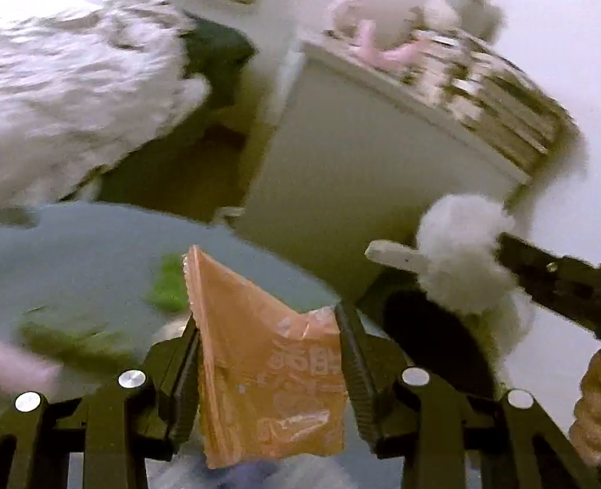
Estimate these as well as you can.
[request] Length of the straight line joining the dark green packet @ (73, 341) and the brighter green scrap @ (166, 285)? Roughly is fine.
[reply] Around 4 inches.
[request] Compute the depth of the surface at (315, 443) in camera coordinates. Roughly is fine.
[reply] Around 4 inches.
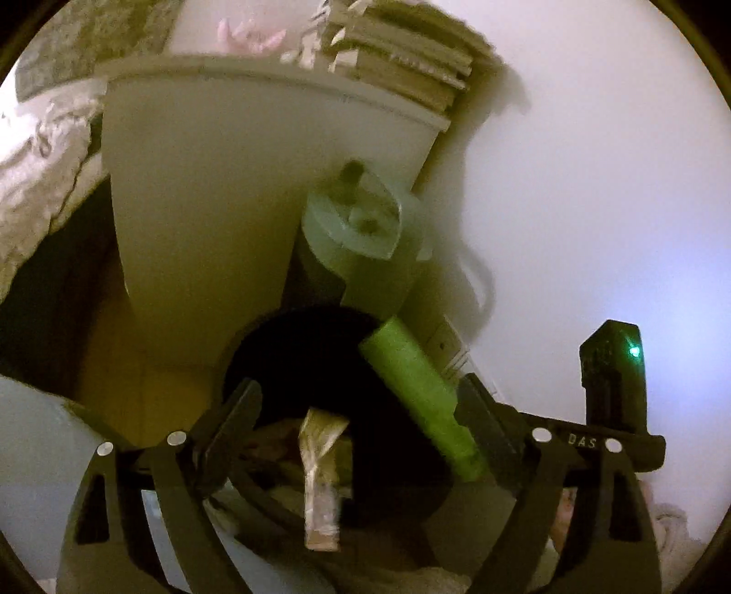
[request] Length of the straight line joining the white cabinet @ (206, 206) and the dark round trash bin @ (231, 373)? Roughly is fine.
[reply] Around 12 inches.
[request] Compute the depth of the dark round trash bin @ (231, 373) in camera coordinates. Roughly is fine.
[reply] Around 10 inches.
